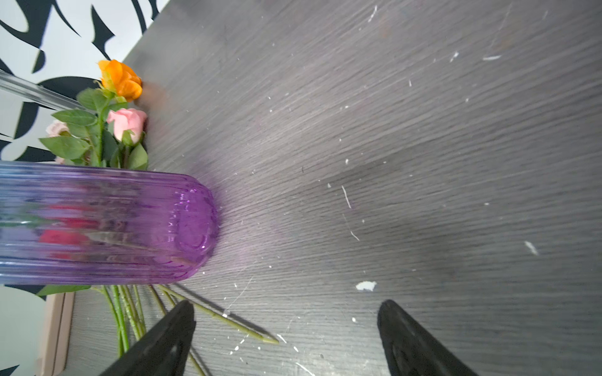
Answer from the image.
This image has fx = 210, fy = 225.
Sorting detections by x ascending, would the vase come before or after an object sitting exactly at the image centre?
before
Coming at the vase from the side nearest the gripper: is that from the left or right in the image?
right
